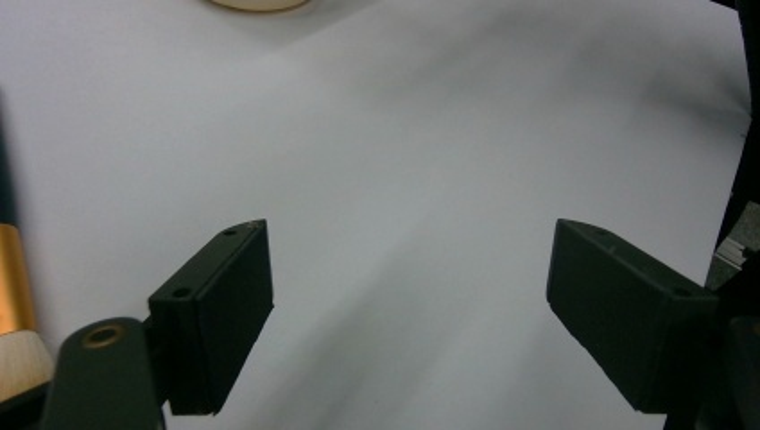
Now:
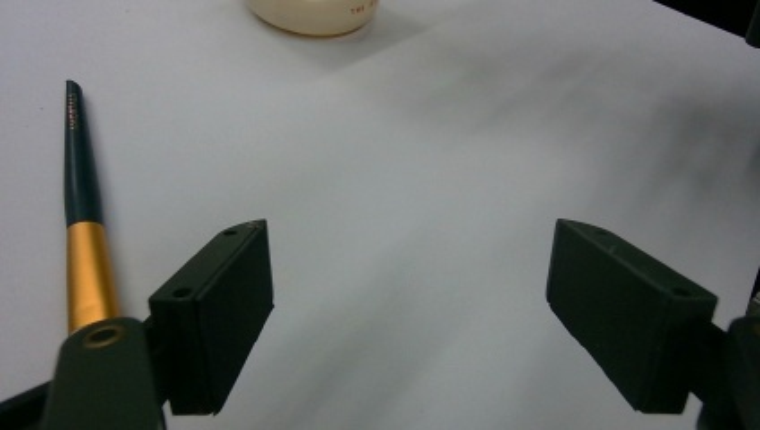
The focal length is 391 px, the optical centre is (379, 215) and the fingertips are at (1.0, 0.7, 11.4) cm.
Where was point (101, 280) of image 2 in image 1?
[12, 288]
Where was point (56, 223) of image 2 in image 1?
out of view
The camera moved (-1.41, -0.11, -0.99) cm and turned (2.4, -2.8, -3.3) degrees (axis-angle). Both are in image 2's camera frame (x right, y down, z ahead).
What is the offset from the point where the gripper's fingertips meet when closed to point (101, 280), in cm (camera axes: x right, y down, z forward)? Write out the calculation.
In image 1: (12, 288)
Lens distortion: small
With the camera's turn undone = (12, 288) rotated by (-2.4, 2.8, 3.3) degrees = (40, 282)
Parallax in x = 40 - 101 = -61 px
Pixels from centre = 40 - 379 = -339 px
Depth = (focal length × move right - pixels from centre × move ahead) / parallax = (391 × (-1.41) - (-339) × (-0.99)) / (-61) = (-551.31 - 335.61) / (-61) = -886.92 / (-61) = 14.5 cm
Right of the camera ≈ -10.5 cm
Down from the camera ≈ 2.4 cm
Offset = (right, down, depth) - fingertips = (-10.5, 2.4, 14.5) - (1.0, 0.7, 11.4) = (-11.5, 1.7, 3.1) cm
Between the fingers? no
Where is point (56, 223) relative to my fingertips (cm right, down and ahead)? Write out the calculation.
In image 1: out of view, so can't triangulate
Depth by eye ≈ 16.3 cm
Right of the camera ≈ -13.7 cm
Down from the camera ≈ 0.3 cm
Offset = (right, down, depth) - fingertips = (-13.7, 0.3, 16.3) - (1.0, 0.7, 11.4) = (-14.7, -0.4, 4.9) cm
Between the fingers? no
